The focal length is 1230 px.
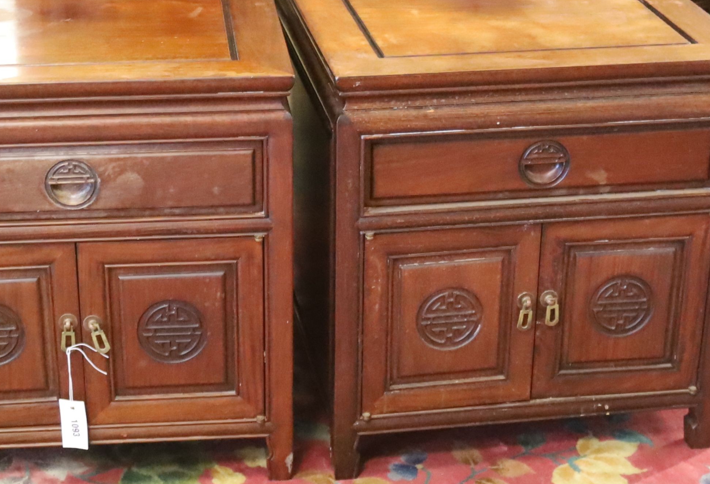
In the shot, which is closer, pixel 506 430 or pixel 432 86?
pixel 432 86

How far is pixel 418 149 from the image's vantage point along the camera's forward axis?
5.52 feet

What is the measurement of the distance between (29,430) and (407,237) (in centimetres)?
62

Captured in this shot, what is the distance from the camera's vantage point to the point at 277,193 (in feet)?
5.44

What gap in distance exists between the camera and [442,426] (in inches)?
73.3

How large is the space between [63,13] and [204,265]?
0.44 meters

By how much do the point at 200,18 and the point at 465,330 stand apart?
60cm

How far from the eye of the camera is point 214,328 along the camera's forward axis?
5.75 feet

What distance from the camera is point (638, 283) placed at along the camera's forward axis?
1.85 metres

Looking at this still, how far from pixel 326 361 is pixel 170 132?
0.48 meters

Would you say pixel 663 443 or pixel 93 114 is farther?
pixel 663 443

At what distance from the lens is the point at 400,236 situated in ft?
5.67

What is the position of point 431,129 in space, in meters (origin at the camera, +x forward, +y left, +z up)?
(1.67, -0.10, 0.15)

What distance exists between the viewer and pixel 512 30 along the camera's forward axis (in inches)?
70.5

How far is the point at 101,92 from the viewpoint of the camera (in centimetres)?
157

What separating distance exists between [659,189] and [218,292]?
2.13 ft

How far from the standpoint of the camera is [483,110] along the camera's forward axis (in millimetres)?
1678

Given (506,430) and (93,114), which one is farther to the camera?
(506,430)

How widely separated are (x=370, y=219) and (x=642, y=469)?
0.63 m

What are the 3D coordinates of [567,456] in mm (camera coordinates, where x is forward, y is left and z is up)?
(1975, -338, -342)

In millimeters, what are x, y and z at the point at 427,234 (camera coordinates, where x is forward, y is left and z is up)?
(1735, -101, 10)
